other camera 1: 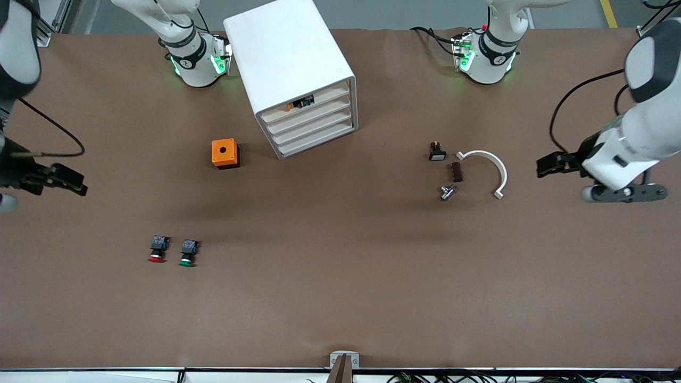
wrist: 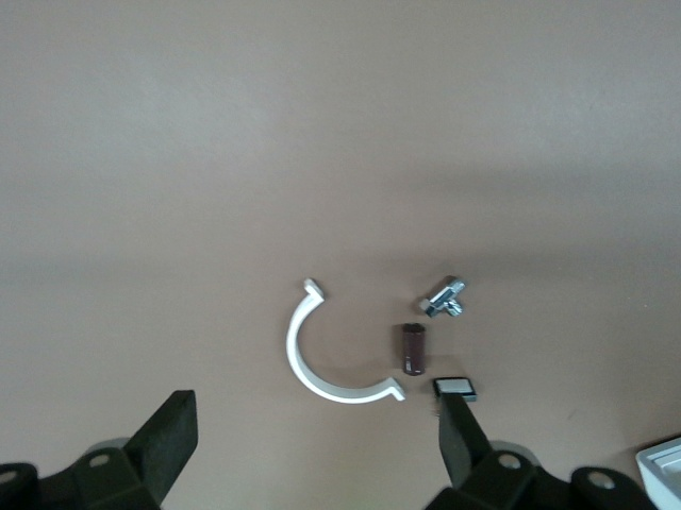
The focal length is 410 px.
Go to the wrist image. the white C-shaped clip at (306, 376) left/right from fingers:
Left 4.0 centimeters.
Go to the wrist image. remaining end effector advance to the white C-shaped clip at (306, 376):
36.2 centimeters.
